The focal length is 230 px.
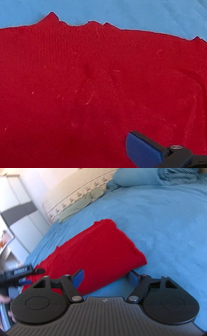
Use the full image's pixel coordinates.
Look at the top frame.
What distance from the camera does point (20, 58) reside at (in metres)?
0.225

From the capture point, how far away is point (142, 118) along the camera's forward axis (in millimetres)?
209

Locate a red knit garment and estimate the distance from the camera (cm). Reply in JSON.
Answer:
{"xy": [54, 89], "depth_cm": 20.7}

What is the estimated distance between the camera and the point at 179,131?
8.20 inches

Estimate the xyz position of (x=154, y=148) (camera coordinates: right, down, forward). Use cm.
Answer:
(2.7, 3.2, 11.2)

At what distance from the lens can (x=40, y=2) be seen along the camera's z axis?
32.8 centimetres

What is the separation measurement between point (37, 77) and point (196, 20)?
0.346 m

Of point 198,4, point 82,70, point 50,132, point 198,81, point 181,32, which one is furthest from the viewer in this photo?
point 198,4

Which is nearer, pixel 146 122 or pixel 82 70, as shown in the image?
pixel 146 122

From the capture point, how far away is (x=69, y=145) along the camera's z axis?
0.562 ft

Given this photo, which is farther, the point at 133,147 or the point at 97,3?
the point at 97,3

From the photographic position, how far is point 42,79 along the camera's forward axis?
212mm

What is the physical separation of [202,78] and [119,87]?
0.121 m

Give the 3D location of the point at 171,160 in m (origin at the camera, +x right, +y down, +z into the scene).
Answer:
(0.029, 0.031, 0.091)

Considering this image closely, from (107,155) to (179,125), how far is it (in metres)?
0.083

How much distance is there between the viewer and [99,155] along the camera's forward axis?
0.564 feet

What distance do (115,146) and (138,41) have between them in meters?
0.163

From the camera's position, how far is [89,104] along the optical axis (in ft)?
0.678
